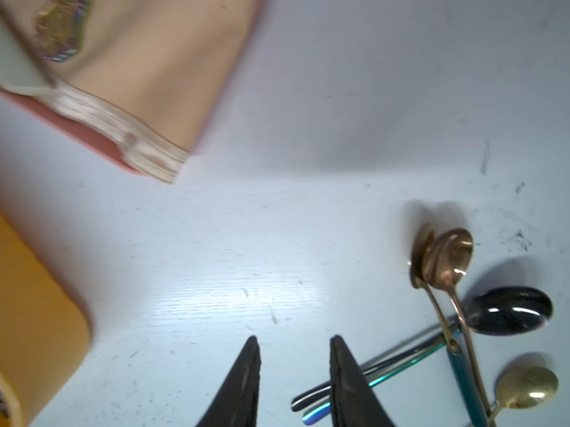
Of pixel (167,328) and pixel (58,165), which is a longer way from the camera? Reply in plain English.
Of pixel (167,328) and pixel (58,165), the more distant from the viewpoint is pixel (167,328).
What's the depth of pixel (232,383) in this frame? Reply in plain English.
The estimated depth of pixel (232,383) from the camera is 73 millimeters.
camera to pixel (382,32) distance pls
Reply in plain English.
In camera coordinates, pixel (382,32) has a depth of 148 millimeters.
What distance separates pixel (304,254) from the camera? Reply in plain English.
The depth at pixel (304,254) is 179 millimeters.
